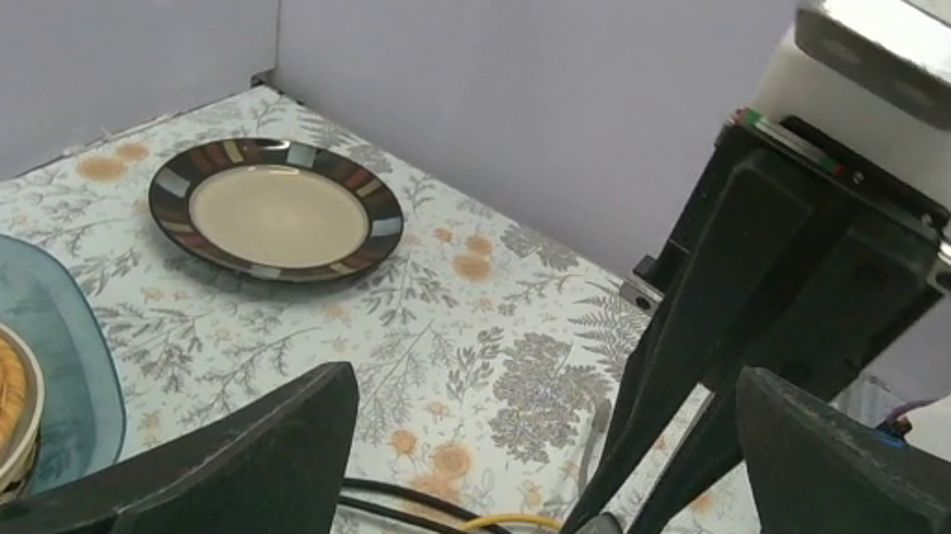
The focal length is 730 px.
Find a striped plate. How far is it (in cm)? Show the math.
Pixel: (266, 208)
Endpoints: (151, 210), (401, 210)
Span in the image = 401 − 151 = 250 px
Real span ≈ 22.1 cm
Depth = focal length × real span ÷ span in the image = 730 × 22.1 ÷ 250 = 64.5 cm
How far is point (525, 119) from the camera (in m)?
0.808
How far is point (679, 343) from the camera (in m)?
0.200
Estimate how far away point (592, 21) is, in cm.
73.0
